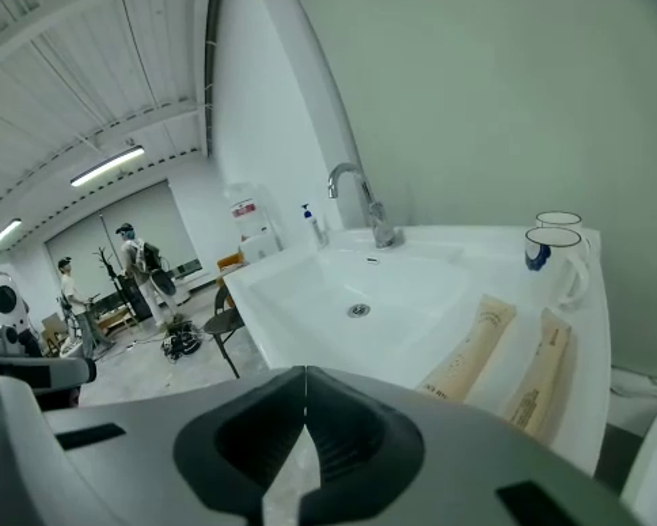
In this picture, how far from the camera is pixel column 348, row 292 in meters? approx. 0.70 m
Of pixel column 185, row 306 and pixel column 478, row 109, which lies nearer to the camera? pixel column 478, row 109
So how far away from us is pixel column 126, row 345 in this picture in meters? approx. 2.11 m
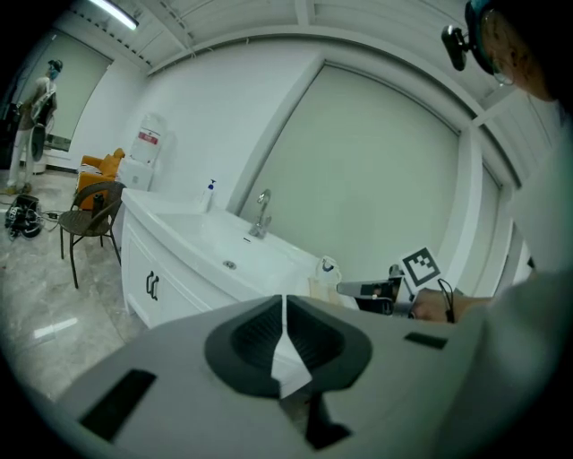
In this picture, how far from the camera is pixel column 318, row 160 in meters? approx. 0.88 m
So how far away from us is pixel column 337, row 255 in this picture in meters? approx. 0.87 m
